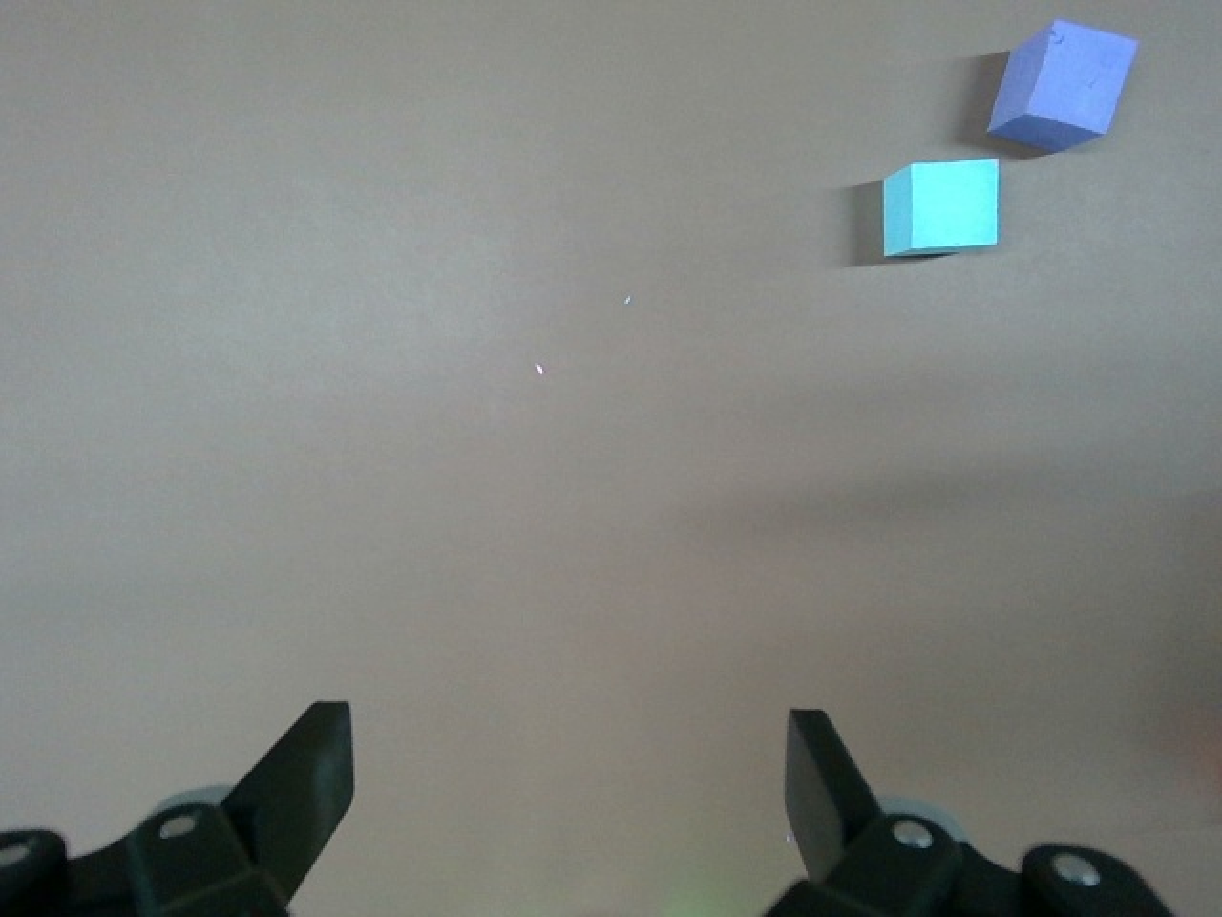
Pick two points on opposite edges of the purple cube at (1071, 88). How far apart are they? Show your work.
Real size ≈ 7.8 cm
Edge pixels: (1007, 69), (1115, 102)
Size in pixels = sqrt((1115 - 1007)^2 + (102 - 69)^2) = 113 px
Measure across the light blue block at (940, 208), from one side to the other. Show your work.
Real size ≈ 6.2 cm
Edge pixels: (939, 162), (942, 252)
Size in pixels = sqrt((942 - 939)^2 + (252 - 162)^2) = 90 px
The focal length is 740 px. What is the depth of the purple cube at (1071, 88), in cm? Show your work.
Distance from the camera = focal length * real size / size in pixels = 740 * 7.8 / 113 = 51.1 cm
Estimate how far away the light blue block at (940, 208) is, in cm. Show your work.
Distance from the camera = focal length * real size / size in pixels = 740 * 6.2 / 90 = 51.0 cm
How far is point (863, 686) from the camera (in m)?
0.652
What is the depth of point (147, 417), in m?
0.610
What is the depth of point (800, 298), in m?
0.593
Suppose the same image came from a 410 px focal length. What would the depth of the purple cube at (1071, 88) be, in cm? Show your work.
Distance from the camera = focal length * real size / size in pixels = 410 * 7.8 / 113 = 28.3 cm
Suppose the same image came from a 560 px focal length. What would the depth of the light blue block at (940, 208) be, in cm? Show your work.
Distance from the camera = focal length * real size / size in pixels = 560 * 6.2 / 90 = 38.6 cm
